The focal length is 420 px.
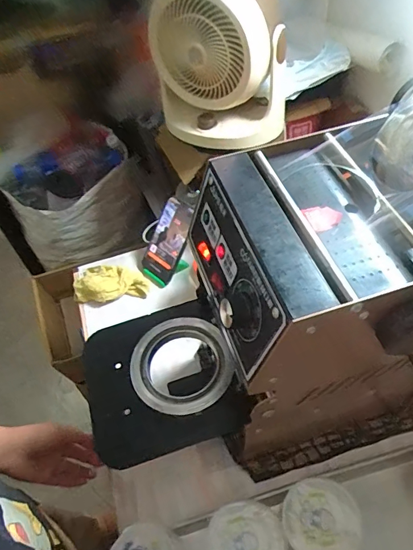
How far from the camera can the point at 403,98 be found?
391 mm

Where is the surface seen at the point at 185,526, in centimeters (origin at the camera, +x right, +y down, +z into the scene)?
(-2.9, 34.2, 56.7)

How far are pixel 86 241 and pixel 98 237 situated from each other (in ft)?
0.113

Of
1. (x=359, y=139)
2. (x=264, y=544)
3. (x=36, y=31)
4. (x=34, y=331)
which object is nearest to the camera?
(x=359, y=139)

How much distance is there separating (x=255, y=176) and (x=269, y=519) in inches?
15.77

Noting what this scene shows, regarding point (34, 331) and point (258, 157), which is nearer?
point (258, 157)

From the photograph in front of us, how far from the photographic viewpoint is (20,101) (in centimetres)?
116.9

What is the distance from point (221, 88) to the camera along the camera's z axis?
29.53 inches

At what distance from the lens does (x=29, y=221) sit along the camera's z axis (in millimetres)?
1109

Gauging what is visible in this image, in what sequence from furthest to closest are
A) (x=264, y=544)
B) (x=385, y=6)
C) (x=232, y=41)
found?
(x=385, y=6) → (x=232, y=41) → (x=264, y=544)

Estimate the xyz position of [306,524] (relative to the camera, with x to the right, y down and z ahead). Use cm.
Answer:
(11.8, 29.4, 49.2)

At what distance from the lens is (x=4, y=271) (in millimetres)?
1767

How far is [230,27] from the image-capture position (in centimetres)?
65.2

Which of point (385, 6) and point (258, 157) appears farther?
point (385, 6)

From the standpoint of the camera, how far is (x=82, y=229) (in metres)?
1.138

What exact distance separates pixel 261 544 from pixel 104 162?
0.924m

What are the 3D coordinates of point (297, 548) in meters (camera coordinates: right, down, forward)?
(0.104, 0.312, 0.477)

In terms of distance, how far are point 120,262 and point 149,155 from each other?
1.316 ft

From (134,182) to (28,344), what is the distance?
0.833m

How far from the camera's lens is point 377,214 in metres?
0.359

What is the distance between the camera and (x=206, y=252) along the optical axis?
45.3 centimetres

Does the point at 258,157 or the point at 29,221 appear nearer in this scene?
the point at 258,157

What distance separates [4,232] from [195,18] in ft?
3.028
